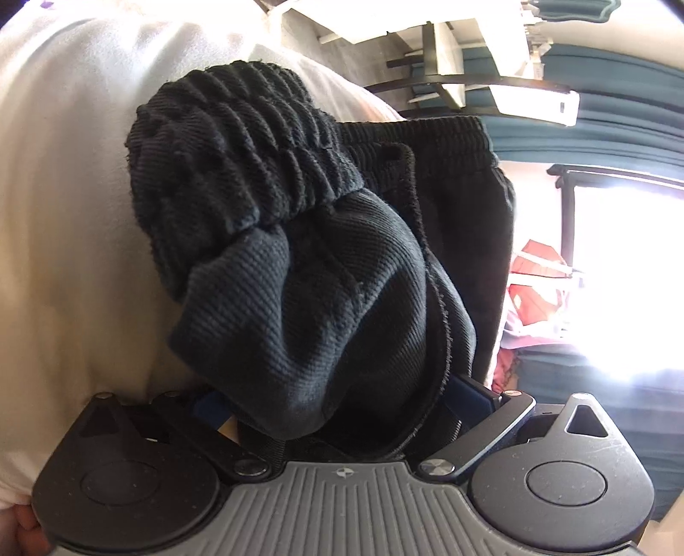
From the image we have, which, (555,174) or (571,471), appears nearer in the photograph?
(571,471)

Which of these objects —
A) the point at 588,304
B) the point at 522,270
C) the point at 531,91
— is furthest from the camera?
the point at 588,304

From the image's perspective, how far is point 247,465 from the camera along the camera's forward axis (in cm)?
6.1

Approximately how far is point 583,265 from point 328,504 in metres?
2.142

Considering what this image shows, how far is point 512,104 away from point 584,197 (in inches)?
35.31

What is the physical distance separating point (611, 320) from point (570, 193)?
85.2 centimetres

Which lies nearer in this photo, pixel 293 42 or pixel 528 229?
pixel 293 42

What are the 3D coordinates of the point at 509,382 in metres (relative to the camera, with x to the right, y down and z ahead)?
(0.979, 0.502, 1.687)

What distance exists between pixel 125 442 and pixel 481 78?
4.667 feet

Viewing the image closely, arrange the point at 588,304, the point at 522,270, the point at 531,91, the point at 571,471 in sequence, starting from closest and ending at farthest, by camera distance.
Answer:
the point at 571,471 → the point at 531,91 → the point at 522,270 → the point at 588,304

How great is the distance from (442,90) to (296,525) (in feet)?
4.740

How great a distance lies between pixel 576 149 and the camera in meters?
1.276

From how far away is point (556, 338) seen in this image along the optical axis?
1.478 m

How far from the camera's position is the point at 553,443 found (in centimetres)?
6.1

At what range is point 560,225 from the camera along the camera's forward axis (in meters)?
1.540

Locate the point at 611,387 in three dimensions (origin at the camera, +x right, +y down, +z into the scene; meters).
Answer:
(1.643, 0.547, 1.414)

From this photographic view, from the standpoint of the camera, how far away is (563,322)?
5.579 ft

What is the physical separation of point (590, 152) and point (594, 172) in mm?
202

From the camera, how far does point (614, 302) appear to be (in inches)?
59.04

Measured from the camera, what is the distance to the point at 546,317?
1.379 metres

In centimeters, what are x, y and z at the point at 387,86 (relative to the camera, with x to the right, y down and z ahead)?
(19.7, -99.0, 124.9)

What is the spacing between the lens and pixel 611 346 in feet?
4.310

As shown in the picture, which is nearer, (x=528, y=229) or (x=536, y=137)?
(x=536, y=137)
